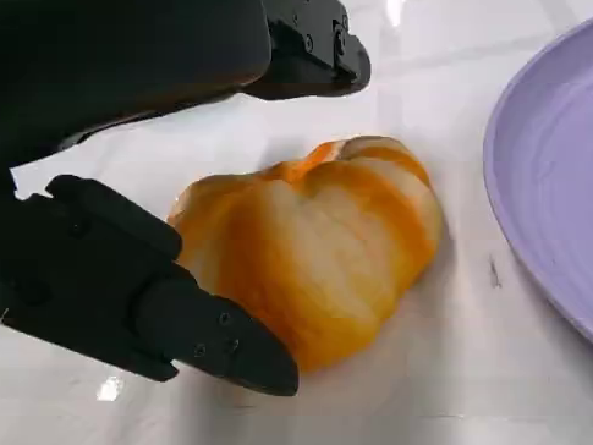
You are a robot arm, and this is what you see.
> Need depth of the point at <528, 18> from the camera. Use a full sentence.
From the lens, the point at <528, 18> is about 25.7 cm away.
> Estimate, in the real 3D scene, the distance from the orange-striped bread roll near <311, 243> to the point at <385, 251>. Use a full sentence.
The distance separating the orange-striped bread roll near <311, 243> and the point at <385, 251> is roughly 2.5 cm.
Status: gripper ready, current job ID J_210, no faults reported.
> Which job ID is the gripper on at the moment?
J_210
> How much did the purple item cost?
Can't tell from the photo.
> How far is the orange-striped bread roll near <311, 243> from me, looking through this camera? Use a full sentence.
The distance from the camera to the orange-striped bread roll near <311, 243> is 13.7 cm.
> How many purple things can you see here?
There is one purple thing.
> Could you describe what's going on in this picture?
A black robotic gripper reaches in from the left, with its two jaws open around a puffy orange and cream object that looks like a bread roll. The object rests on a shiny white surface. Part of a round purple dish shows at the right edge.
